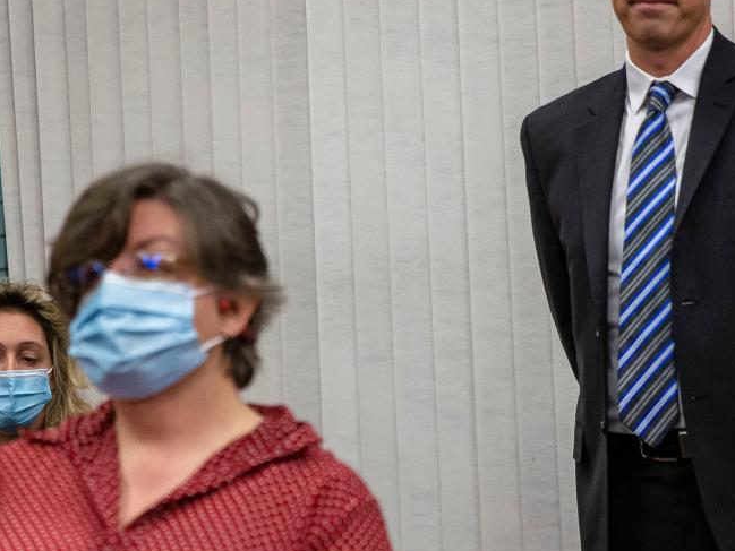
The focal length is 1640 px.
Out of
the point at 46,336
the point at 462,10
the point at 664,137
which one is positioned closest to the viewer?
the point at 664,137

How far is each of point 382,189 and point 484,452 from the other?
770 mm

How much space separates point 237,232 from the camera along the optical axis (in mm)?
2124

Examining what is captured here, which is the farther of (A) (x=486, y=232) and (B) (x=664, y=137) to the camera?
(A) (x=486, y=232)

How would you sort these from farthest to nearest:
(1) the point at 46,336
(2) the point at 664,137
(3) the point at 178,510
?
(1) the point at 46,336, (2) the point at 664,137, (3) the point at 178,510

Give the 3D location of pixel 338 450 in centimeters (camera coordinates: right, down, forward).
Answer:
(-8, 48, 450)

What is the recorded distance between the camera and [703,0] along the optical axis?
9.70 ft

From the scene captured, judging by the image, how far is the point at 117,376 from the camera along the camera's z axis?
2.06 m

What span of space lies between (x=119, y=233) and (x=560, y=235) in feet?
3.91

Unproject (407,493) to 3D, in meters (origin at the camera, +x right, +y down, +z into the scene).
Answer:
(0.11, 0.59, 4.41)

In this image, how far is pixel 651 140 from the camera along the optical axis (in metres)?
2.90

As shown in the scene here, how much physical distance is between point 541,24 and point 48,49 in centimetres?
151

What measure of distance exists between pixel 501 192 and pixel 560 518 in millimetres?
874

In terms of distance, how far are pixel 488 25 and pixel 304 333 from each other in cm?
98

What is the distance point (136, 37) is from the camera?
15.8 ft

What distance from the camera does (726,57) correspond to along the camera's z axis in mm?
2914

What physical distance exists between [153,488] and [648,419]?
3.36 ft

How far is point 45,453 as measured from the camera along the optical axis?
218 centimetres

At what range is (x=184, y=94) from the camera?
4.75 m

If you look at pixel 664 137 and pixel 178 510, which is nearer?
pixel 178 510

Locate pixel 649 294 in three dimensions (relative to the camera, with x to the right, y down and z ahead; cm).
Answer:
(49, 3, 281)

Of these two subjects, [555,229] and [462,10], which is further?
[462,10]

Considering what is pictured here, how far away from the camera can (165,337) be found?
6.75 ft
